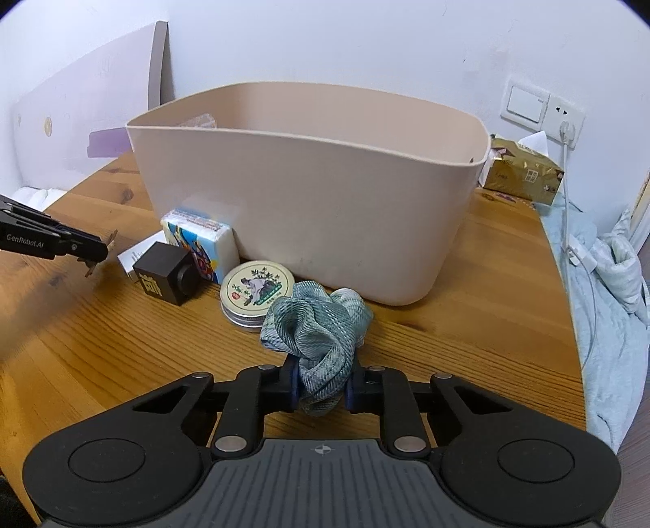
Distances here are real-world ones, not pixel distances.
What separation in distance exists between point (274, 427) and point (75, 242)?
0.634 feet

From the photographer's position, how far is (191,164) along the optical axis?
0.182 metres

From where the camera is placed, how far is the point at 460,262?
10.34 inches

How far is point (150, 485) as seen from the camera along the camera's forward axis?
0.040 meters

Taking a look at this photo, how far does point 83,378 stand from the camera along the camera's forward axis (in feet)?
0.540

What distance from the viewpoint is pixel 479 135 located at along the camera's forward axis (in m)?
0.211

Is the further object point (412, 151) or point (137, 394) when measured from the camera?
point (412, 151)

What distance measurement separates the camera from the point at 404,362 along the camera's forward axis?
0.626ft

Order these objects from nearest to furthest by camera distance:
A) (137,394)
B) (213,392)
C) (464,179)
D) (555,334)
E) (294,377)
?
(213,392)
(294,377)
(464,179)
(137,394)
(555,334)

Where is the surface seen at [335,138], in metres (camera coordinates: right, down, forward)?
(0.017, -0.176, 0.332)

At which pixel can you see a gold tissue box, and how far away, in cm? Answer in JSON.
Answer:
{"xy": [524, 175], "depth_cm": 34.6}

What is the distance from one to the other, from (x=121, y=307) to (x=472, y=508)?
0.860ft

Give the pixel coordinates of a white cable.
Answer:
(569,134)

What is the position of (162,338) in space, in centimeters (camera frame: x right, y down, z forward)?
(-11.5, 3.7, 19.6)

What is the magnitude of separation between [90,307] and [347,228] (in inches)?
8.95

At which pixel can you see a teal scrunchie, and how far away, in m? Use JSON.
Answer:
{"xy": [321, 329], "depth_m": 0.124}

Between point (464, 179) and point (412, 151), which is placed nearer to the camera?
point (464, 179)

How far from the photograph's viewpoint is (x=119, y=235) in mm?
281

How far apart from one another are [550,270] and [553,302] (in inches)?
2.12

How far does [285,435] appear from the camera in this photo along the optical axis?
0.155 metres
